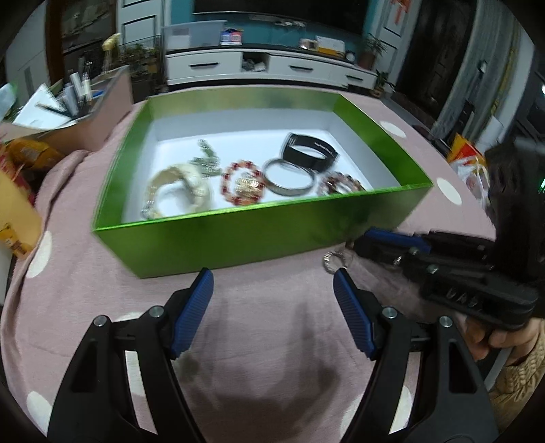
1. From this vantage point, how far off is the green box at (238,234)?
About 12.9 cm.
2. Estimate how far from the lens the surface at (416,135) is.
It's roughly 42.5 cm from the lens.
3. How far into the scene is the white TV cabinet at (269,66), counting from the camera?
The camera is 144.2 cm from the white TV cabinet at (269,66).
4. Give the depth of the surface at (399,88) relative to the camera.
It's about 207.3 cm away.
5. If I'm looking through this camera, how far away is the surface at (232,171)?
The camera is 23.0 cm from the surface at (232,171).
